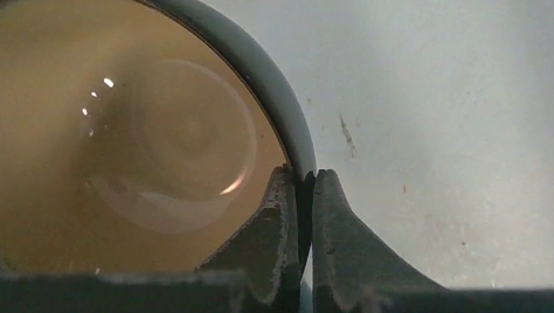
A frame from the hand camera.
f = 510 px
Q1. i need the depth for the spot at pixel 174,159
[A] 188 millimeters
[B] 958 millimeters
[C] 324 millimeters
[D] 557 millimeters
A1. A

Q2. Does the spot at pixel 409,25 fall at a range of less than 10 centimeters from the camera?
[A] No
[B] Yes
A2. A

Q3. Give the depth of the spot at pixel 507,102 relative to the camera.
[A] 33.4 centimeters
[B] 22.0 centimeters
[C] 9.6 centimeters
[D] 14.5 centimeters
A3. B

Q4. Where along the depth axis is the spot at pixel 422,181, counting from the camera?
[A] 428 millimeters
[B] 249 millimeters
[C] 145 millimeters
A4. B

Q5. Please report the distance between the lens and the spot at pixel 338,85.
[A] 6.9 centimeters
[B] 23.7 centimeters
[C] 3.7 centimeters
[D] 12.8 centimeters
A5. B

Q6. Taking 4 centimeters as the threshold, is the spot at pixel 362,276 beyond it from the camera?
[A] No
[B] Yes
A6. B

